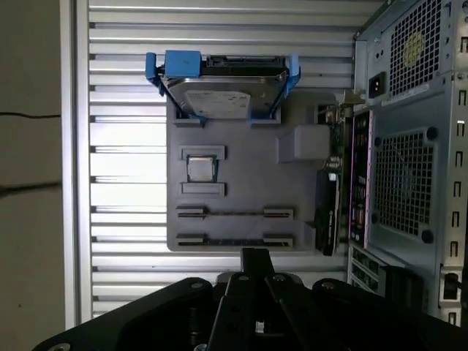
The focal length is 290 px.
> Suppose the dark expansion card located at column 330, row 212 is rotated so it points at the small square chip located at column 202, row 170. Does it then point left or right in the camera's view?
left
> Were both items moved onto the same ray from the camera without changing their distances, which would be the occluder, the blue bracket or the small square chip located at column 202, row 170?
the blue bracket
> If I tell someone standing where the camera is to look right of the hard drive to find the dark expansion card located at column 330, row 212, is that correct advice?
yes
> If you scatter-plot the objects' pixel coordinates on matplotlib's default y-up axes without inverting them, which of the dark expansion card located at column 330, row 212 or the blue bracket is plotted higher?
the dark expansion card
